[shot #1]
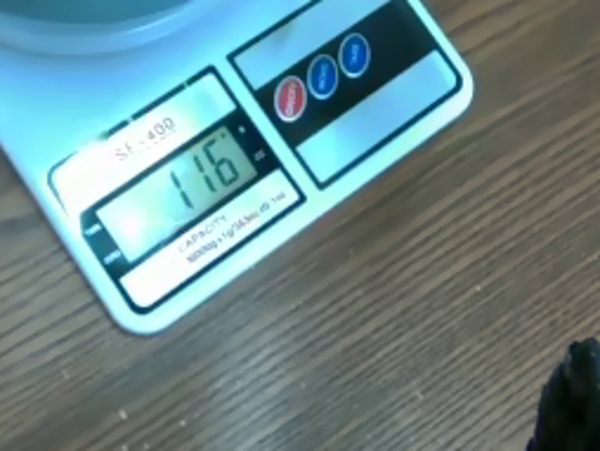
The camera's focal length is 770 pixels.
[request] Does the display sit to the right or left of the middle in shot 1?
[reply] left
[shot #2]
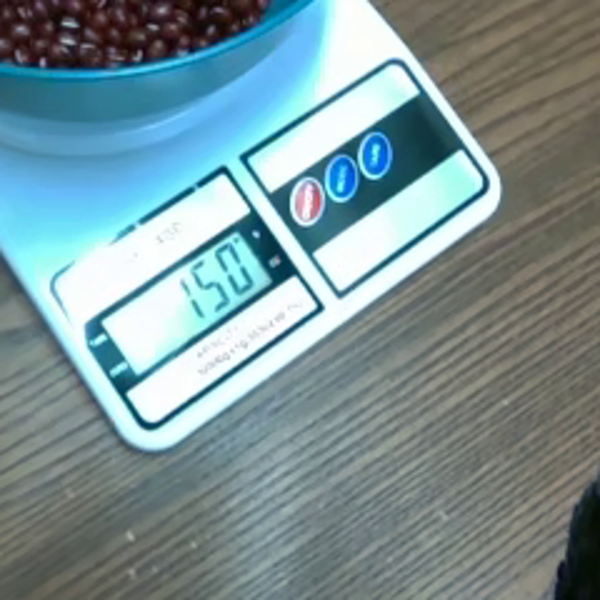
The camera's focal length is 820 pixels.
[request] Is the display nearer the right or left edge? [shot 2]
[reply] left
